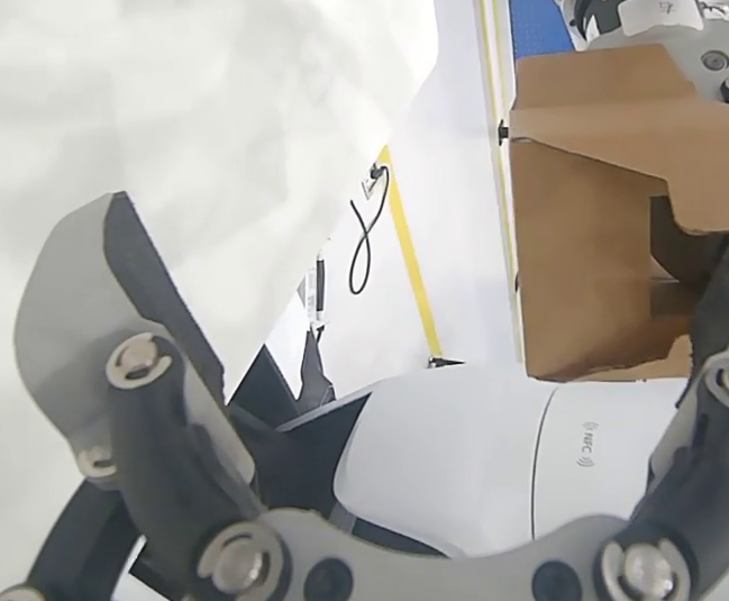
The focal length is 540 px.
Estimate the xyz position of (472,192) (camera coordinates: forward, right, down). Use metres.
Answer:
(3.035, 0.618, -0.616)

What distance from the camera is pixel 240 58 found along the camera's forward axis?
13.79 inches

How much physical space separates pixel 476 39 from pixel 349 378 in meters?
2.13

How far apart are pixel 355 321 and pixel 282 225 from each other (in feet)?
4.81

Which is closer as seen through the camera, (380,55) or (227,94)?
(227,94)

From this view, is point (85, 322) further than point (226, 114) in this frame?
No

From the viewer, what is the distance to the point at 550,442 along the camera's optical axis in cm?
44.1

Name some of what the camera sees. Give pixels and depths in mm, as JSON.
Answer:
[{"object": "carton", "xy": [586, 257], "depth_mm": 156}]

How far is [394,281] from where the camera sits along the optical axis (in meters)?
2.15

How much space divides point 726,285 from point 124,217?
12.0 centimetres

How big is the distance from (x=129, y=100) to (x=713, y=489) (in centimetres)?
30.0

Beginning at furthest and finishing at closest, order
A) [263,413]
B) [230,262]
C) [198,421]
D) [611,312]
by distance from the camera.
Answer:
[263,413] > [230,262] > [611,312] > [198,421]

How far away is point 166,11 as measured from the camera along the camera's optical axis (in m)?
0.29

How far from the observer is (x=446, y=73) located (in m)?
2.45

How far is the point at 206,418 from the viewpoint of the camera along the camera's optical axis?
0.277 feet

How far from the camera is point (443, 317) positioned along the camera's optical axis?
2710mm

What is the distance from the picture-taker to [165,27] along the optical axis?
291 mm

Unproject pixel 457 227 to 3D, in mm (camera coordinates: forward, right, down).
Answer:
(2815, 490, -381)
